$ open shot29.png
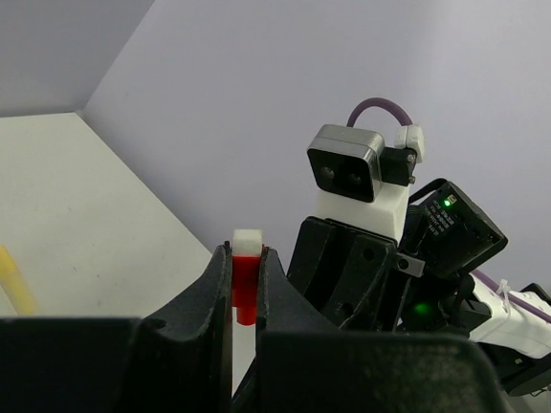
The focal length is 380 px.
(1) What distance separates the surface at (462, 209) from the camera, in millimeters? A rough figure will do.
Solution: 266
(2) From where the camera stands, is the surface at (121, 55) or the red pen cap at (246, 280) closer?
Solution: red pen cap at (246, 280)
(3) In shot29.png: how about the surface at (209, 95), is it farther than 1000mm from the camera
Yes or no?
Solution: no
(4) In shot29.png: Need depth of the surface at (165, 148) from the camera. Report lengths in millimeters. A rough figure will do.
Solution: 816
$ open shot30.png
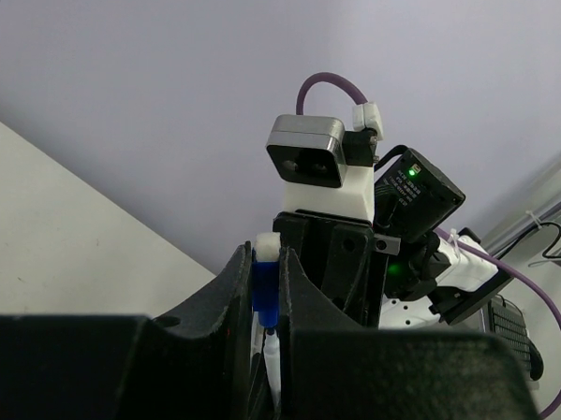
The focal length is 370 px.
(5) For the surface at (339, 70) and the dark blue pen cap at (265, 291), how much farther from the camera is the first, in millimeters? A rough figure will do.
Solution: 568
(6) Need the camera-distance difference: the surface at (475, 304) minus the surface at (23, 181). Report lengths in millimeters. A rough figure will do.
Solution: -105
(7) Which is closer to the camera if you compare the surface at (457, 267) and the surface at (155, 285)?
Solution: surface at (457, 267)
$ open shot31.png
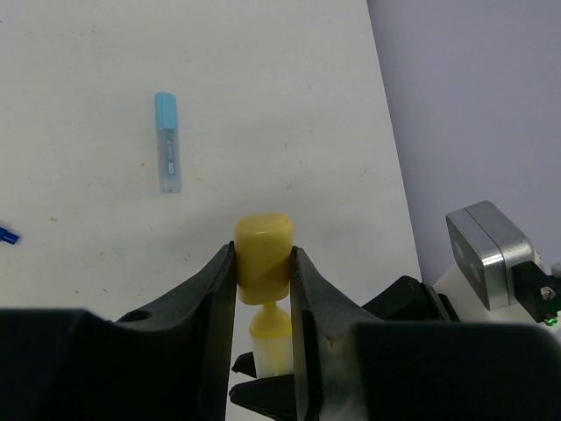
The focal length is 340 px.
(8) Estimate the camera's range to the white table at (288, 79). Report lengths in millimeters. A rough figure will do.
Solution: 536
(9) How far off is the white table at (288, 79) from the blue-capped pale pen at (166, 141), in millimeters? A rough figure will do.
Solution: 236
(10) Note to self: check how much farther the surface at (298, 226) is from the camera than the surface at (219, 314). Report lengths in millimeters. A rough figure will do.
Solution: 429
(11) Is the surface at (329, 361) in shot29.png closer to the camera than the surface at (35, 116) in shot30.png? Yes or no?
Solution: yes
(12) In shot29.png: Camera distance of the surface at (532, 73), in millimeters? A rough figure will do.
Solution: 638
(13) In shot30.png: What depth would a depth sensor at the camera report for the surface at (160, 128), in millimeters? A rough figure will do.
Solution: 714
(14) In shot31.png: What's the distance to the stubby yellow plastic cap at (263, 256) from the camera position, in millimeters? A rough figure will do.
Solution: 135
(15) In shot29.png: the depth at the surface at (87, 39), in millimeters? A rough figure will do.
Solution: 668
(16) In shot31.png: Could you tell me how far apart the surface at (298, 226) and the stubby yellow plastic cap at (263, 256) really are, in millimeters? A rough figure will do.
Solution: 390
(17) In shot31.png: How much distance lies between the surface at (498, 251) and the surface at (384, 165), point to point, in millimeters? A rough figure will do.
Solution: 533
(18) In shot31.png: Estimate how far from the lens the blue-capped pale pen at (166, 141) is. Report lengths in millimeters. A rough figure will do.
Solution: 399
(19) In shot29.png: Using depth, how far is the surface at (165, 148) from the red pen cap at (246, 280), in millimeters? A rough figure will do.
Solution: 762
